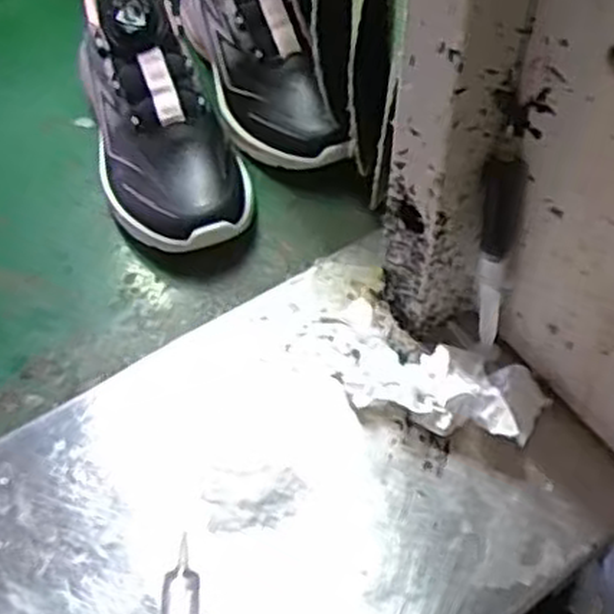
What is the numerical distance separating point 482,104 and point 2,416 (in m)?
0.340

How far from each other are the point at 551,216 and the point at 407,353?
14.0cm

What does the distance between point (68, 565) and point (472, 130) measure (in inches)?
11.60

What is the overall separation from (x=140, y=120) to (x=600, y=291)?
0.328 meters

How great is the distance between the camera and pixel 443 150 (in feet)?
1.250

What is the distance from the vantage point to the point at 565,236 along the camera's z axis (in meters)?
0.398

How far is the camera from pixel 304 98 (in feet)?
1.942

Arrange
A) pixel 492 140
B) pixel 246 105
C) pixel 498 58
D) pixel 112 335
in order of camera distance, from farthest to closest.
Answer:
1. pixel 246 105
2. pixel 112 335
3. pixel 492 140
4. pixel 498 58

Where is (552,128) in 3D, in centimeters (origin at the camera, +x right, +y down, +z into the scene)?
(11.3, -8.2, 36.9)

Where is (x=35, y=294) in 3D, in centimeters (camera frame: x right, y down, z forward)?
(-17.7, -1.0, 54.9)

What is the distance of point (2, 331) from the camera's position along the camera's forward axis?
0.538 metres

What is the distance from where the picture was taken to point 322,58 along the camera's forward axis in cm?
52.3

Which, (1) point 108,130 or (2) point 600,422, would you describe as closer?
(2) point 600,422

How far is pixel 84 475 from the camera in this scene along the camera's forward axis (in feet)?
1.518

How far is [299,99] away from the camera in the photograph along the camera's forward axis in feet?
1.951

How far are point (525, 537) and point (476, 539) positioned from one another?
2.6 cm

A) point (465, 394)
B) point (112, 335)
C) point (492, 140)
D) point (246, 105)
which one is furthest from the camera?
point (246, 105)

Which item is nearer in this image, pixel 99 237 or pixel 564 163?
pixel 564 163

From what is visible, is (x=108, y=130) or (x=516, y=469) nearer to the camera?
(x=516, y=469)

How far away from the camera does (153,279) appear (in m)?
0.563

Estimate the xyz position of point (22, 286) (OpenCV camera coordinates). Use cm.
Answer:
(-18.7, -1.4, 55.2)

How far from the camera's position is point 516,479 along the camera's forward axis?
1.494ft

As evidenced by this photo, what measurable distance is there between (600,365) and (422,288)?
0.342 feet
